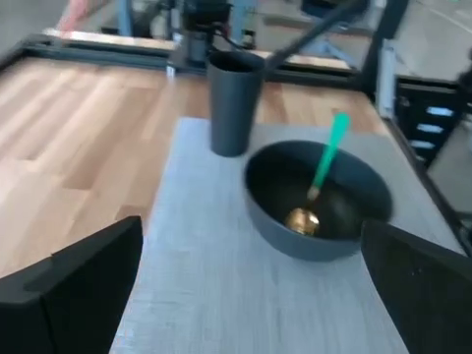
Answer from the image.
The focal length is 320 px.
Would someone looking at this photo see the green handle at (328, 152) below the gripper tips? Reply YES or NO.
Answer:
NO.
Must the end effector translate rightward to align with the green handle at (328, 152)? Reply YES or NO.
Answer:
YES.
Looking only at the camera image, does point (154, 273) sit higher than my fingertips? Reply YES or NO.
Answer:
NO.
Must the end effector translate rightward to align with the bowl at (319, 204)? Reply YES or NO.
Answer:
YES.
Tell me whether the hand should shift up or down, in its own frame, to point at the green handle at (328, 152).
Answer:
Down.
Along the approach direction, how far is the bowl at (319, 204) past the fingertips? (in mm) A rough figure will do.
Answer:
247 mm.
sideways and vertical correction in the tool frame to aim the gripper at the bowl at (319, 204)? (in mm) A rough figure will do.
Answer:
Right 94 mm, down 99 mm.
